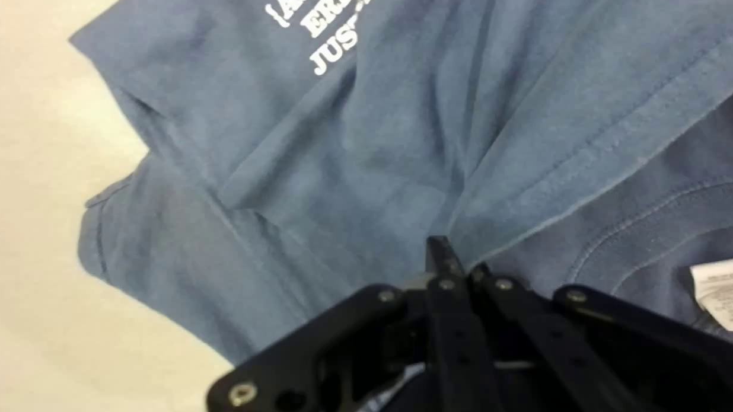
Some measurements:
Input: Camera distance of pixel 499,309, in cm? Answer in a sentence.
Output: It's roughly 11.5 centimetres from the lens.
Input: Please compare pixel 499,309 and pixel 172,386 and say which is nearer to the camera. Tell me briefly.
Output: Pixel 499,309, I think.
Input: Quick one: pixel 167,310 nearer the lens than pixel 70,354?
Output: yep
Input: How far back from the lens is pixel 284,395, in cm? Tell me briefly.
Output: Close to 8.7 centimetres.
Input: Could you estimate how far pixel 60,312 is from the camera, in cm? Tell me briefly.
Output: 30.3 centimetres, roughly.
